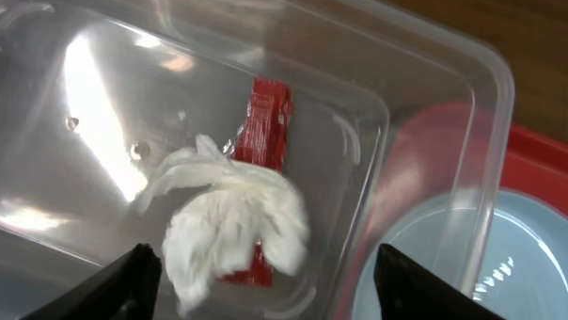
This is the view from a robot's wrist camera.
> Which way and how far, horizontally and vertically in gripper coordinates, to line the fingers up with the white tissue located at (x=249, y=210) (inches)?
It's 0.4 in to the left and 1.7 in down in the gripper's frame.
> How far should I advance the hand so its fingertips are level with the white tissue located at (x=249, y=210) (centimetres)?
8.3 cm or so.
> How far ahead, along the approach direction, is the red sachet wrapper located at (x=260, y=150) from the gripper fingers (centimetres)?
10.6 cm ahead.
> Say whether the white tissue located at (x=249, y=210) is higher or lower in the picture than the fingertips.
The white tissue located at (x=249, y=210) is higher in the picture.
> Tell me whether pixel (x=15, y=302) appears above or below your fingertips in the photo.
Pixel (x=15, y=302) appears below the fingertips in the photo.
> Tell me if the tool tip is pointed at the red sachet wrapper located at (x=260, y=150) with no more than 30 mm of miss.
yes
